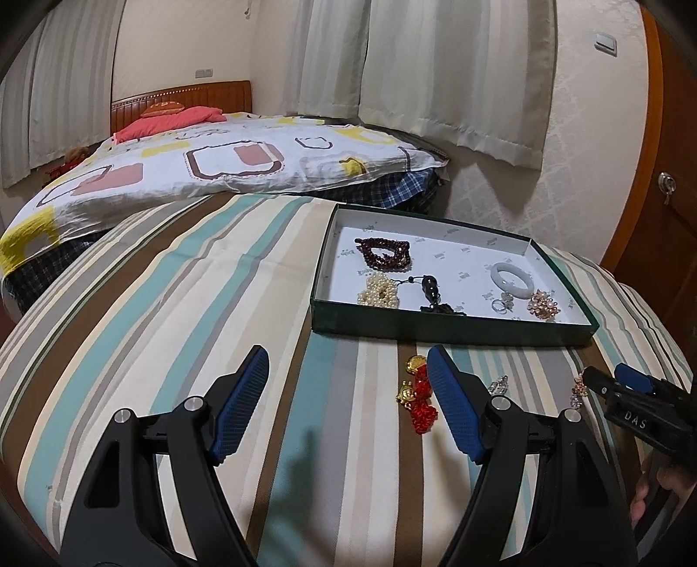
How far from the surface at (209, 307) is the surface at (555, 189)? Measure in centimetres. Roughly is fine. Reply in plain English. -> distance from the surface at (555, 189) to the surface at (209, 307) is roughly 100 cm
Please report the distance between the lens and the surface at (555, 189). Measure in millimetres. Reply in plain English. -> The distance from the camera to the surface at (555, 189) is 675 mm.
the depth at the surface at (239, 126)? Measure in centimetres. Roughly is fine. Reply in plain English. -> The estimated depth of the surface at (239, 126) from the camera is 112 cm.
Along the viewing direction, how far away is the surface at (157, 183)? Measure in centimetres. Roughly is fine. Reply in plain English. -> The depth of the surface at (157, 183) is 44 cm.
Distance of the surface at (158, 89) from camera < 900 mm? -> No
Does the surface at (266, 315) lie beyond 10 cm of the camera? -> Yes
